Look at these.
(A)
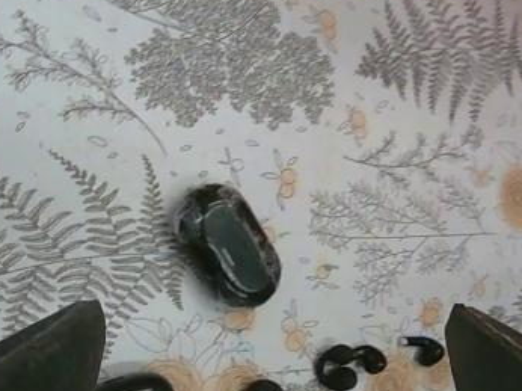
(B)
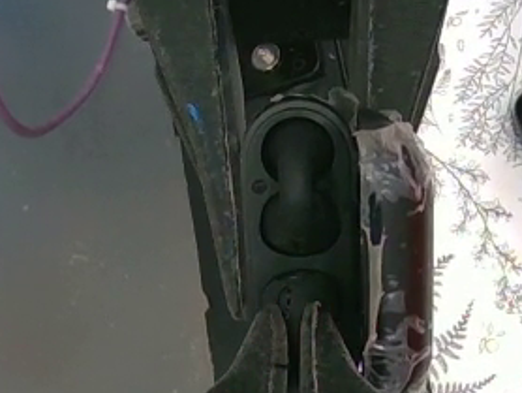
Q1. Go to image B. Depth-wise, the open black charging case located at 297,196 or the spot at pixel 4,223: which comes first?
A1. open black charging case located at 297,196

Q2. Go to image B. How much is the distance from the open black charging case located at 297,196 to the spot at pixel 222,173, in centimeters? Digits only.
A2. 1.8

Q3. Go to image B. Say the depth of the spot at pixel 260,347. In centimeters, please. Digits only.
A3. 11.9

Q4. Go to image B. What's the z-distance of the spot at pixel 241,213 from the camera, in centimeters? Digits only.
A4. 16.1

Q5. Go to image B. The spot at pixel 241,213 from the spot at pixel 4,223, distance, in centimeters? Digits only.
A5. 43.9

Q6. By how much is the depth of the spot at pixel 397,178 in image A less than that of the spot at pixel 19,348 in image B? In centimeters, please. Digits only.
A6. 15.5

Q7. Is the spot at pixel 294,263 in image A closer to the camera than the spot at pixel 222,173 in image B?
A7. no

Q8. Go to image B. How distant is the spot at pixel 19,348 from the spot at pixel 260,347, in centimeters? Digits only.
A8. 44.8

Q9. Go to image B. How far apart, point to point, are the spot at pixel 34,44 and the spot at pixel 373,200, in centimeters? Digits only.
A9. 51.1

